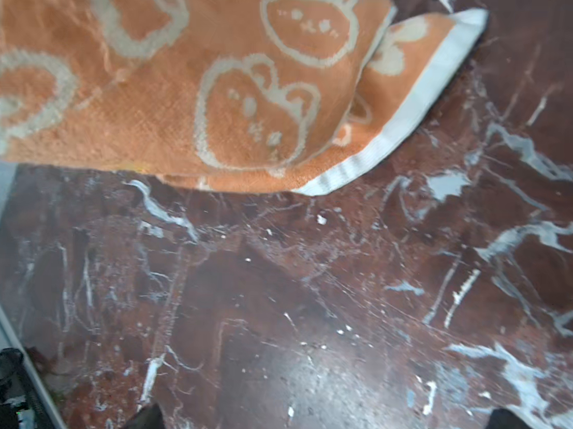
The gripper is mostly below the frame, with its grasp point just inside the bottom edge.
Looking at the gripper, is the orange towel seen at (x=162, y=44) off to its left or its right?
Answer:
left
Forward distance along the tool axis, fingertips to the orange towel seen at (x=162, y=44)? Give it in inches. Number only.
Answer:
2.5
